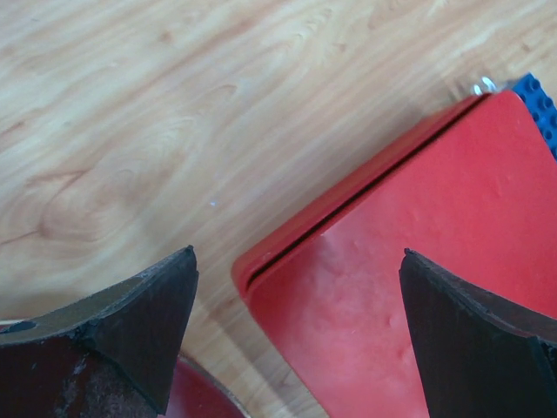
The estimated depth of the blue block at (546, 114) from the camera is 9.9 inches.
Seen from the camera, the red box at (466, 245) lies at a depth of 8.4 inches.
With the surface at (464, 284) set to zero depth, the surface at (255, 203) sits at 6.0 inches.
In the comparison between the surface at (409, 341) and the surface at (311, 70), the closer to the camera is the surface at (409, 341).
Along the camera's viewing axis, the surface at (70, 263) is 9.2 inches out.
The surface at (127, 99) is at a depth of 9.6 inches.
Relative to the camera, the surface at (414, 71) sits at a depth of 11.3 inches.
